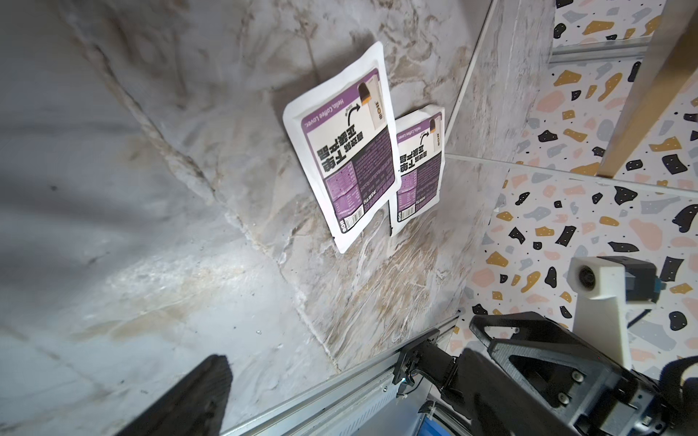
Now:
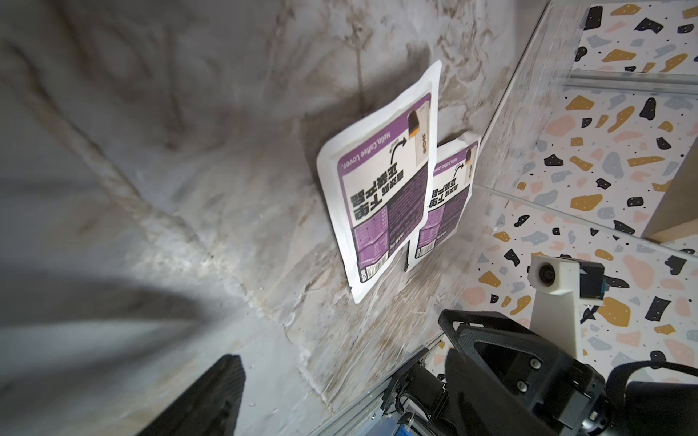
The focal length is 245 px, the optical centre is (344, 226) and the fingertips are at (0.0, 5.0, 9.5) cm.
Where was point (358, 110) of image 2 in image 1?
[316, 84]
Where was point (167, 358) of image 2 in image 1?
[189, 267]
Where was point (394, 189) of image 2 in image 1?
[356, 148]
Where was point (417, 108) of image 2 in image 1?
[366, 80]
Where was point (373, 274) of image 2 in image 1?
[352, 226]
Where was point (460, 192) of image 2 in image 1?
[431, 159]
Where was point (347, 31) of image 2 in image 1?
[295, 25]
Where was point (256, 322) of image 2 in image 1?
[253, 253]
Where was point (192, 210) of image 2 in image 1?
[197, 153]
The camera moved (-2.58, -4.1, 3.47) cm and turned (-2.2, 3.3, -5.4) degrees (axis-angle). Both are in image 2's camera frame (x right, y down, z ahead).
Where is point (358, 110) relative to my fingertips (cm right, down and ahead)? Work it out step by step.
Same point in image 1: (316, 84)
Lens distortion: small
Without the rotation = (316, 84) rotated by (2.2, -3.3, 5.4) degrees = (315, 67)
Parallax in x = 315 − 358 = -43 px
Pixels from centre = 315 − 344 = -29 px
Depth = (focal length × move right − pixels from centre × move ahead) / parallax = (245 × (-2.58) − (-29) × 3.47) / (-43) = (-632.1 − (-100.63)) / (-43) = -531.47 / (-43) = 12.4 cm
Right of the camera ≈ 0.7 cm
Down from the camera ≈ -5.5 cm
From the fingertips = (right, down, depth) − fingertips = (0.7, -5.5, 12.4) − (0.0, 5.0, 9.5) = (0.7, -10.5, 2.9) cm
Between the fingers? no
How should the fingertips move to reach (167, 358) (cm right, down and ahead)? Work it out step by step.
Same point in image 1: (189, 267)
Lens distortion: small
Without the rotation = (189, 267) rotated by (2.2, -3.3, 5.4) degrees = (166, 243)
Parallax in y = 243 − 358 = -115 px
Pixels from centre = 243 − 226 = 17 px
Depth = (focal length × move down − pixels from centre × move ahead) / parallax = (245 × (-4.1) − 17 × 3.47) / (-115) = (-1004.5 − 58.99) / (-115) = -1063.49 / (-115) = 9.2 cm
Right of the camera ≈ -6.7 cm
Down from the camera ≈ 4.6 cm
From the fingertips = (right, down, depth) − fingertips = (-6.7, 4.6, 9.2) − (0.0, 5.0, 9.5) = (-6.7, -0.4, -0.3) cm
Between the fingers? no
